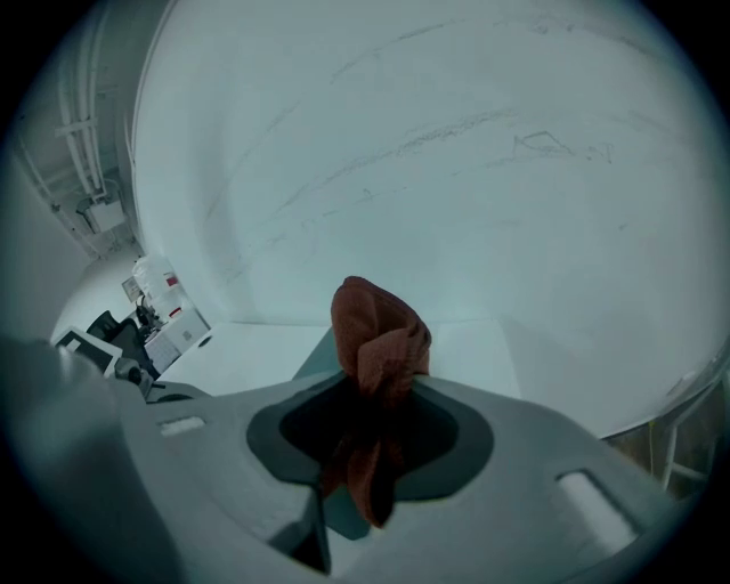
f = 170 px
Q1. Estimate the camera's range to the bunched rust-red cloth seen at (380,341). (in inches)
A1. 3.7 in.

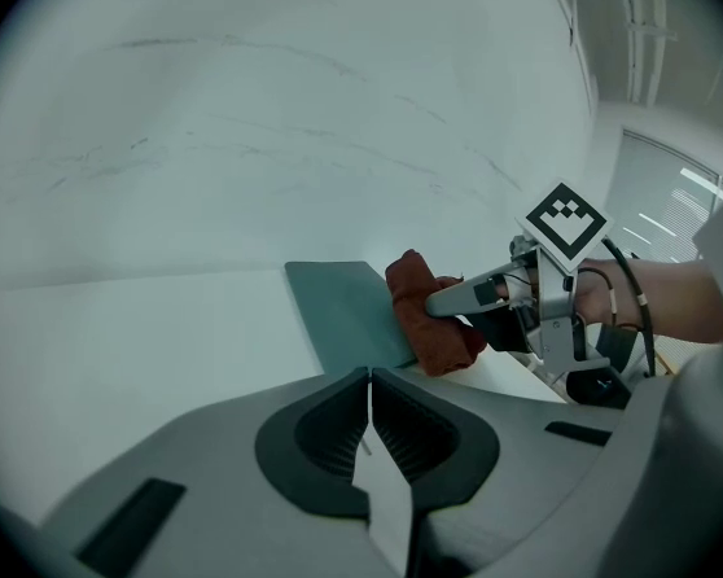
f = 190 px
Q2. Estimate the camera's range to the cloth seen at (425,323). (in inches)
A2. 8.0 in.

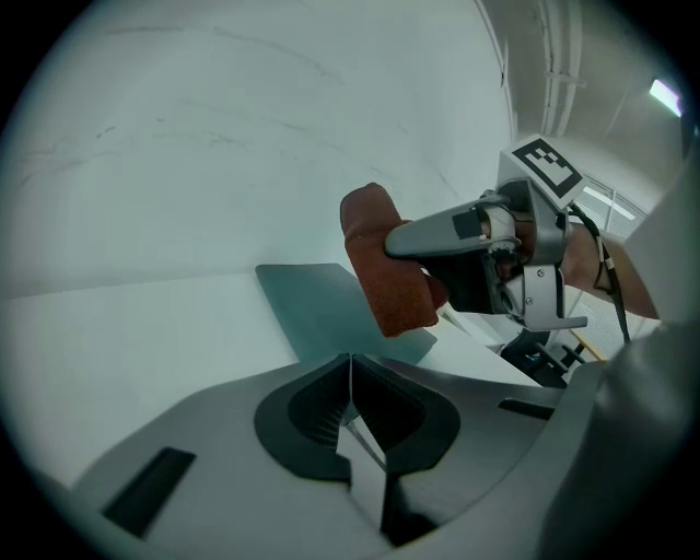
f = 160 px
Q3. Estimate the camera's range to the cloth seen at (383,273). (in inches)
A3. 5.4 in.

